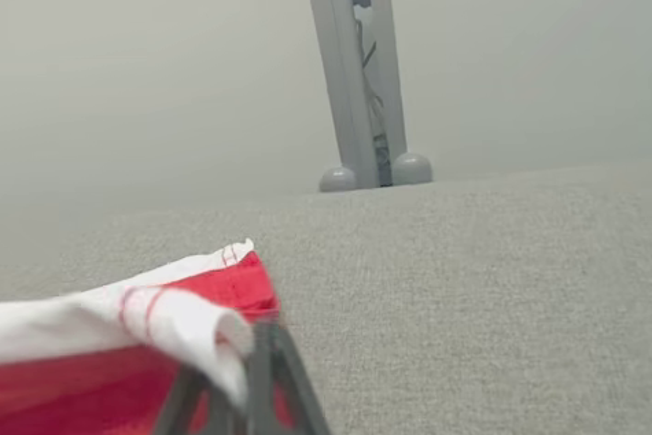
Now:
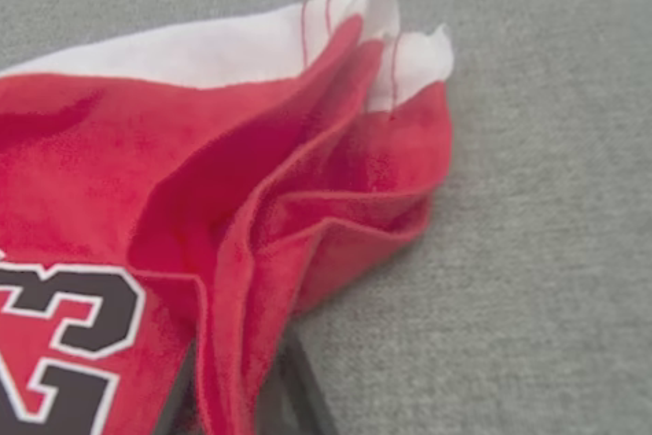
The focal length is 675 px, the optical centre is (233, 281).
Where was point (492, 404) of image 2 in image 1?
out of view
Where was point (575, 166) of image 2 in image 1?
out of view
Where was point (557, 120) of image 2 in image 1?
out of view
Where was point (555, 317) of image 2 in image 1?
out of view
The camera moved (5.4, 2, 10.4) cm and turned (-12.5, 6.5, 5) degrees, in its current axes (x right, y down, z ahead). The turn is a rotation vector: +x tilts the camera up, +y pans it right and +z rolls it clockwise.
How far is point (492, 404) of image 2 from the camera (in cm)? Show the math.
Same point in image 1: out of view, so can't triangulate
Depth by eye ≈ 9.2 cm
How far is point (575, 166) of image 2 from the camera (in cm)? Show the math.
Same point in image 1: out of view, so can't triangulate
Depth by eye ≈ 11.7 cm
